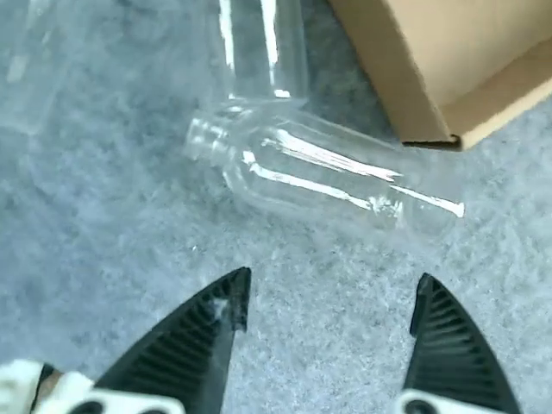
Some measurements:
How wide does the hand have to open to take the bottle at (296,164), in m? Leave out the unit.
0.044
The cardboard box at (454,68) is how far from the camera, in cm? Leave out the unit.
18.5
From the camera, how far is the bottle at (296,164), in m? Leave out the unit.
0.173
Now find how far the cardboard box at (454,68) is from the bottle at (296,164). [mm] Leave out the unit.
89
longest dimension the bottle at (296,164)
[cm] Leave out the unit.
13.7
